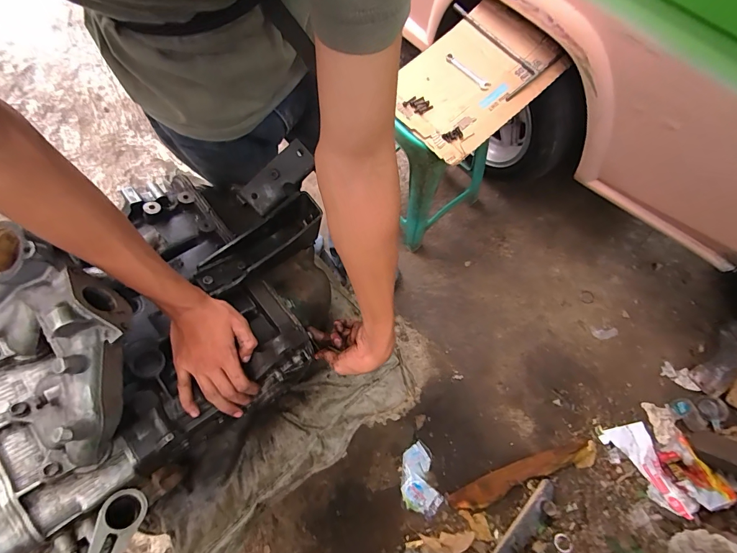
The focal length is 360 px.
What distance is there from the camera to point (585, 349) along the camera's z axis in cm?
114.8

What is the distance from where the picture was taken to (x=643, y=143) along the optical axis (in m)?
0.796

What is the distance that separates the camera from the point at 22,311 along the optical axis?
37.6 centimetres

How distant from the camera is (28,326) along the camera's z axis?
38.0 cm

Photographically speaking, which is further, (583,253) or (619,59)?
(583,253)

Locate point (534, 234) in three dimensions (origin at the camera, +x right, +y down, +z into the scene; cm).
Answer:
(59.1, -14.9, 126.3)

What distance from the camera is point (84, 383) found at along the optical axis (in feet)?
1.146

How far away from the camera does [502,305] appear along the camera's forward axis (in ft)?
3.872

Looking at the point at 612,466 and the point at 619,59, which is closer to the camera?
the point at 619,59

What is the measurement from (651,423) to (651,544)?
0.316m

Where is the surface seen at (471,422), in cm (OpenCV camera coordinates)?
(31.4, 44.7, 108.4)

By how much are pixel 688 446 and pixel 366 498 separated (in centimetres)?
92.3

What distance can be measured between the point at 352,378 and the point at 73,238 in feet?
1.411

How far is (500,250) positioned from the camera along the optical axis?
125.4cm

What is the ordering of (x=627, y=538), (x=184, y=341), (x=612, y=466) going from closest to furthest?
(x=184, y=341), (x=627, y=538), (x=612, y=466)

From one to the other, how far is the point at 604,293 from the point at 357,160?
1207 mm

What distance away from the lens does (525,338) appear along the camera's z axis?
3.786ft

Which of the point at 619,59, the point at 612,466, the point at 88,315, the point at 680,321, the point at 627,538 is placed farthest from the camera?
the point at 680,321

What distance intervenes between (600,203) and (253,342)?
4.359 feet

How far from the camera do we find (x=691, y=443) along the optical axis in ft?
3.269

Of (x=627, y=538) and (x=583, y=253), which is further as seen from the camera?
(x=583, y=253)

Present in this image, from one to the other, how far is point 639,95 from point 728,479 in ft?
3.507

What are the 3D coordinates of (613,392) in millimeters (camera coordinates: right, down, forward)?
(756, 358, 1098)
